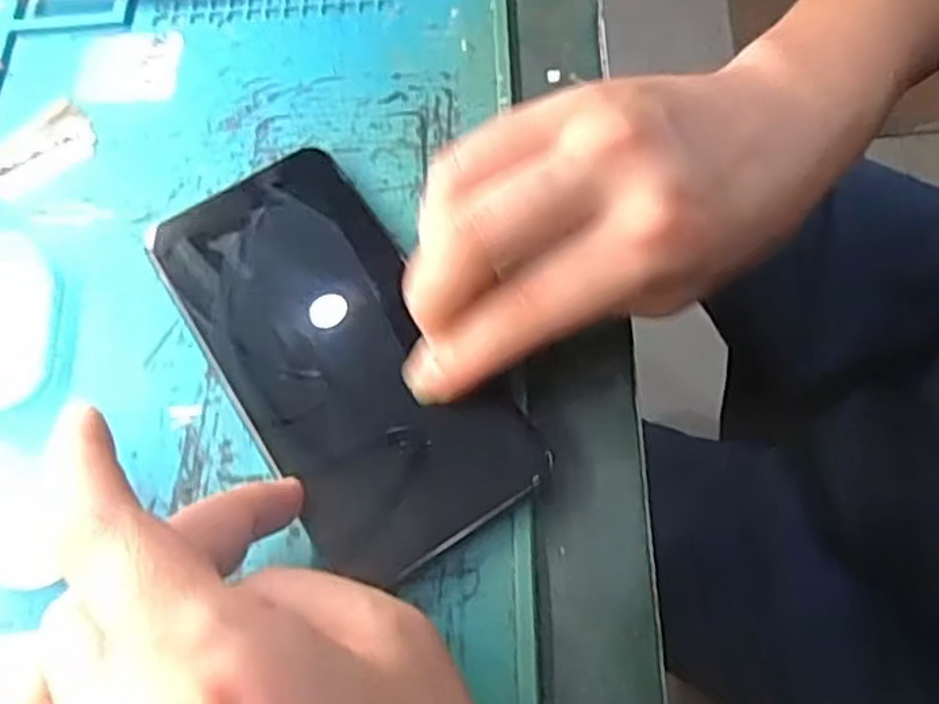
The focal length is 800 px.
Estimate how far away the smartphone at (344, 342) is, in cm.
26.8
